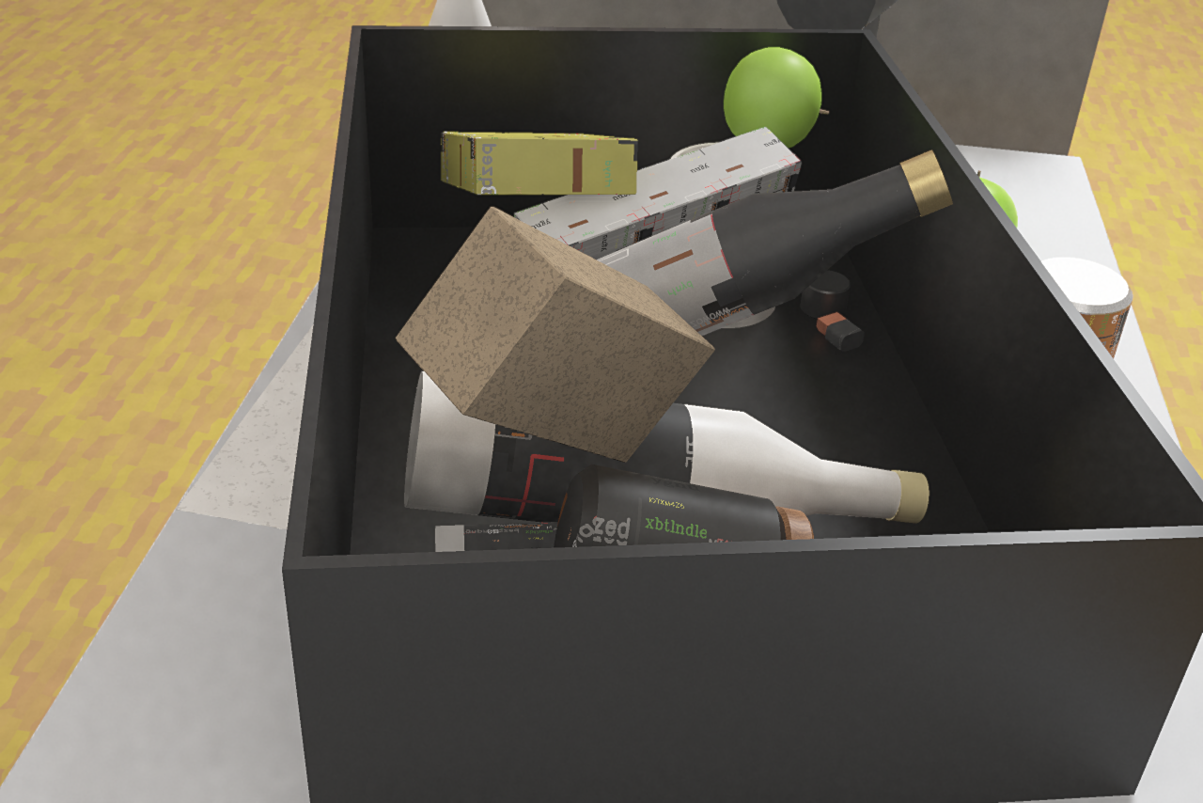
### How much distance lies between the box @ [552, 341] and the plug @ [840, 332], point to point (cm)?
43.9 centimeters

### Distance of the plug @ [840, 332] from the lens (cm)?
98.1 centimeters

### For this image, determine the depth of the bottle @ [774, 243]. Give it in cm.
69.2 centimeters

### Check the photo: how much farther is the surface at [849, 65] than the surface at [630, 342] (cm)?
43.9 centimeters

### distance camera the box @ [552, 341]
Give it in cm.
58.9 centimeters

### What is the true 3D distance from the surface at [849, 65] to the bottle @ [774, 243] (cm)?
43.0 centimeters

